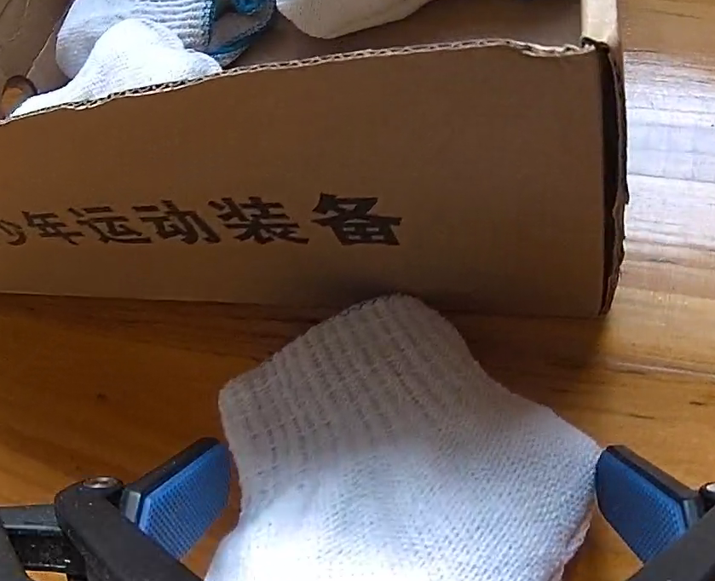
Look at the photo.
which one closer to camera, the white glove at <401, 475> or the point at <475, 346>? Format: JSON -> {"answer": "white glove at <401, 475>"}
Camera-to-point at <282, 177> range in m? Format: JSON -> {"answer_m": 0.143}
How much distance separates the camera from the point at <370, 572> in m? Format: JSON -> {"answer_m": 0.120}
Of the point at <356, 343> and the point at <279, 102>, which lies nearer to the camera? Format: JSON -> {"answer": "point at <279, 102>"}
